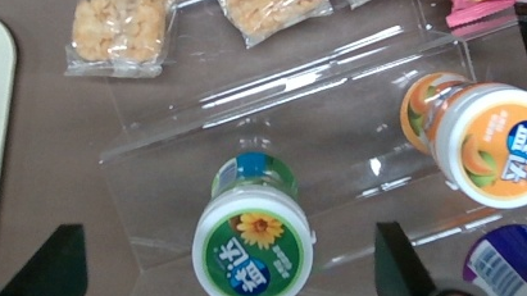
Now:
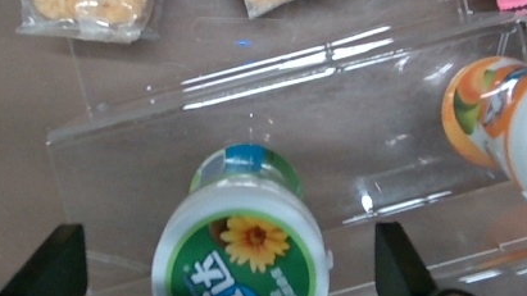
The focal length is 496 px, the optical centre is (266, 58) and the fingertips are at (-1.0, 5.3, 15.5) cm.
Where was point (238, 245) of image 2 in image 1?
[249, 232]
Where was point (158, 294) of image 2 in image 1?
[197, 268]
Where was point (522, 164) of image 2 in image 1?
[444, 163]
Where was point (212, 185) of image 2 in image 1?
[228, 191]
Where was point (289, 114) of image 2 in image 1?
[285, 123]
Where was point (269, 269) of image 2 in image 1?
[271, 247]
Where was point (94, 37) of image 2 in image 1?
[125, 74]
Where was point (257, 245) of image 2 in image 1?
[261, 231]
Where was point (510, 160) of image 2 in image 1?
[438, 159]
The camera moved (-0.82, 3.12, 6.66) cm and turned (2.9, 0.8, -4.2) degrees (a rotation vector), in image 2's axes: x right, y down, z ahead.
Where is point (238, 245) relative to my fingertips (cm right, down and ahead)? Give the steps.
In image 1: (249, 232)
Lens distortion: small
With the camera's turn undone = (249, 232) rotated by (-2.9, -0.8, 4.2) degrees = (228, 259)
Parallax in y = 259 − 245 = 14 px
Pixels from centre = 259 − 58 = 201 px
Depth = (focal length × move down − pixels from centre × move ahead) ÷ parallax = (496 × 3.12 − 201 × 6.66) ÷ 14 = (1547.52 − 1338.66) ÷ 14 = 208.86 ÷ 14 = 14.9 cm
Right of the camera = (x − centre x) × depth ÷ focal length = (238 − 266) × 14.9 ÷ 496 = -0.8 cm
Down from the camera = (y − centre y) × depth ÷ focal length = (245 − 58) × 14.9 ÷ 496 = 5.6 cm
From the fingertips = (right, down, depth) − fingertips = (-0.8, 5.6, 14.9) − (-1.0, 5.3, 15.5) = (0.2, 0.3, -0.6) cm
Would closing now pinch that exact spot? yes
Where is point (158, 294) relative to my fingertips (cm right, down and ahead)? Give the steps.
In image 1: (197, 268)
Lens distortion: small
With the camera's turn undone = (197, 268) rotated by (-2.9, -0.8, 4.2) degrees = (172, 293)
Parallax in x = 172 − 158 = 14 px
Pixels from centre = 172 − 266 = -94 px
Depth = (focal length × move right − pixels from centre × move ahead) ÷ parallax = (496 × (-0.82) − (-94) × 6.66) ÷ 14 = (-406.72 − (-626.04)) ÷ 14 = 219.32 ÷ 14 = 15.7 cm
Right of the camera = (x − centre x) × depth ÷ focal length = (158 − 266) × 15.7 ÷ 496 = -3.4 cm
Down from the camera = (y − centre y) × depth ÷ focal length = (294 − 58) × 15.7 ÷ 496 = 7.5 cm
From the fingertips = (right, down, depth) − fingertips = (-3.4, 7.5, 15.7) − (-1.0, 5.3, 15.5) = (-2.4, 2.2, 0.2) cm
Would closing now pinch that exact spot? no
